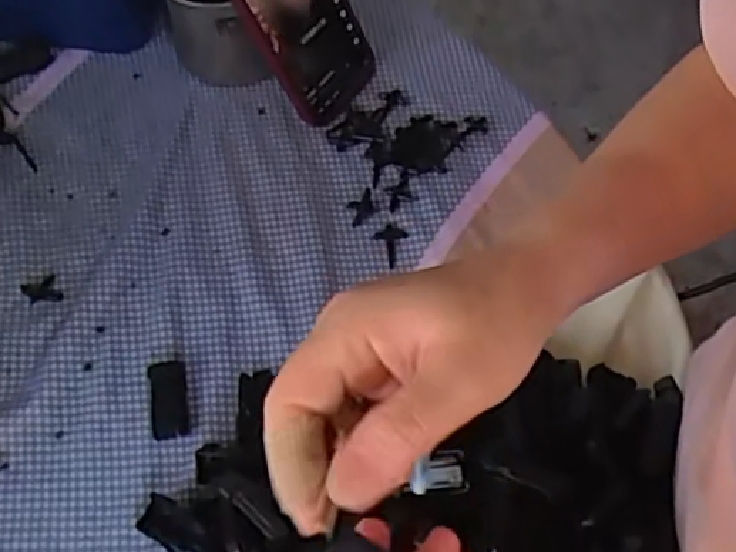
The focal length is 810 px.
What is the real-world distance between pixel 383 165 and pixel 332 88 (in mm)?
71

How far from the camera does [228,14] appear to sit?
0.540m

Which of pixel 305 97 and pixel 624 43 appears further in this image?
pixel 624 43

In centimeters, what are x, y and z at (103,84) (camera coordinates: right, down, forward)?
(-19.9, -14.5, 62.0)

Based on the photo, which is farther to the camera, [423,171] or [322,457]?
[423,171]

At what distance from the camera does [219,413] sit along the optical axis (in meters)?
0.502

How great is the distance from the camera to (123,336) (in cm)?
52.4

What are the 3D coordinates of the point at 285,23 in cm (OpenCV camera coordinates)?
(-5.5, -16.9, 53.8)

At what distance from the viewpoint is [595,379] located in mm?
487

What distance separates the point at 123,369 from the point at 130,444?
47mm

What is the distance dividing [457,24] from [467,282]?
1424 mm

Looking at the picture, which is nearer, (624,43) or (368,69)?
(368,69)

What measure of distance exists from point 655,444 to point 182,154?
365 mm

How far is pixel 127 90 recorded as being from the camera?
0.614m

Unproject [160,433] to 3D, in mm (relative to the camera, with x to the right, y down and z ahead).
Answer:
(-120, 91, 491)

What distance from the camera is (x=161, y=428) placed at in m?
0.492

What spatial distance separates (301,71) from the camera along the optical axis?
56.2 centimetres

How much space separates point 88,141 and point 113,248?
0.091m

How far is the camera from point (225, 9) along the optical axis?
1.752 feet

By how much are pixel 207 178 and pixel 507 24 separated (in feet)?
3.939

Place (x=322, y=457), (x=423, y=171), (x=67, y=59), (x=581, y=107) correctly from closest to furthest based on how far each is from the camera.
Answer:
(x=322, y=457) < (x=423, y=171) < (x=67, y=59) < (x=581, y=107)

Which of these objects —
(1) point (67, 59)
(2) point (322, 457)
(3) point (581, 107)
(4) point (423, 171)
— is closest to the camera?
(2) point (322, 457)

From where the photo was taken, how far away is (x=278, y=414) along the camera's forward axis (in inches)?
10.31
